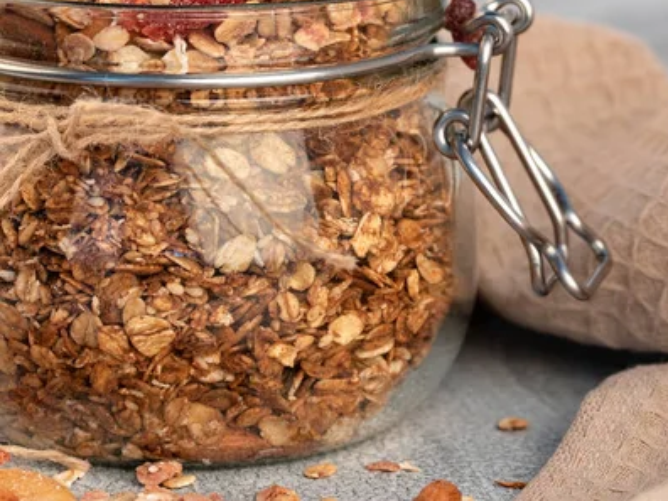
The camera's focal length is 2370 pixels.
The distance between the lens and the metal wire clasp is 53 cm.
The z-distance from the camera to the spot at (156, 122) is 48 cm.
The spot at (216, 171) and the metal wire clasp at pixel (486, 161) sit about 7 cm from each other.
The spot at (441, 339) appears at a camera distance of 54 cm.
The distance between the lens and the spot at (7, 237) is 49 cm.
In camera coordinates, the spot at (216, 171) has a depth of 49 cm.
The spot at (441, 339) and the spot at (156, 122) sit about 10 cm from each other.
